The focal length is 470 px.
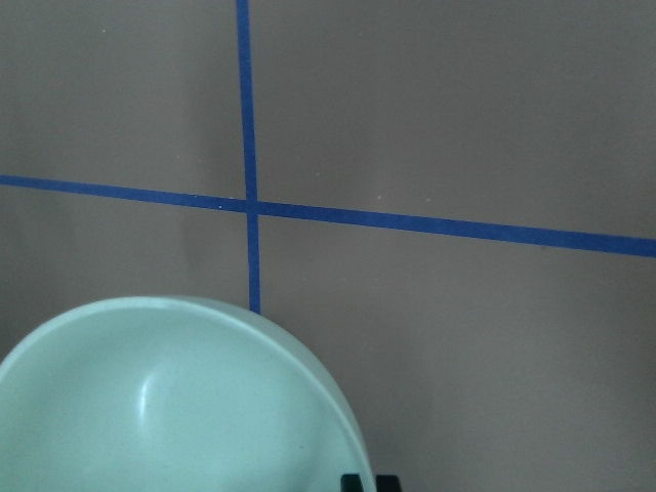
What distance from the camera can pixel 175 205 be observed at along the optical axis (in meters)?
0.38

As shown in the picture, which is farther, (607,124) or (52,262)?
(52,262)

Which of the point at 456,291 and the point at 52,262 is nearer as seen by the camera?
the point at 456,291

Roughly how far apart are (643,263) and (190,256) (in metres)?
0.31

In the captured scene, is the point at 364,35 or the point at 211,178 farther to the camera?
the point at 211,178

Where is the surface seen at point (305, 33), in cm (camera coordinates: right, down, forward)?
(-1.4, -13.7, 30.7)

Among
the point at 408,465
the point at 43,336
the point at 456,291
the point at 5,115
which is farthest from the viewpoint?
the point at 5,115

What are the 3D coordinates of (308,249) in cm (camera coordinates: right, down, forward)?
(-1.5, 0.4, 34.2)

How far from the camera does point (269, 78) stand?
1.066 feet

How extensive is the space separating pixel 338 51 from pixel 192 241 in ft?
0.61

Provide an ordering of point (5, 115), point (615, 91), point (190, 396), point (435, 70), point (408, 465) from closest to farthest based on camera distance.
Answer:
point (190, 396) → point (615, 91) → point (435, 70) → point (408, 465) → point (5, 115)

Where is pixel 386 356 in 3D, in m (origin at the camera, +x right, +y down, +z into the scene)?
(0.041, 0.079, 0.334)

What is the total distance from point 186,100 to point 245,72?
0.187 feet

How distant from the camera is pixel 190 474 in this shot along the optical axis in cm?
19.2

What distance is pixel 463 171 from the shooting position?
0.937 feet

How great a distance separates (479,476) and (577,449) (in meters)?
0.07

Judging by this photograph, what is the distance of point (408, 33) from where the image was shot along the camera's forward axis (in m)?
0.28

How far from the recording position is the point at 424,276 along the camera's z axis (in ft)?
1.02

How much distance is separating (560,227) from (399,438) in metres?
0.19

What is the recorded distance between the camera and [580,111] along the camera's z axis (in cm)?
25.4

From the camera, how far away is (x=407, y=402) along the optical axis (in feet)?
1.10

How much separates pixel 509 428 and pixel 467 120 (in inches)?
7.86

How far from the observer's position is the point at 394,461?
35.0 cm
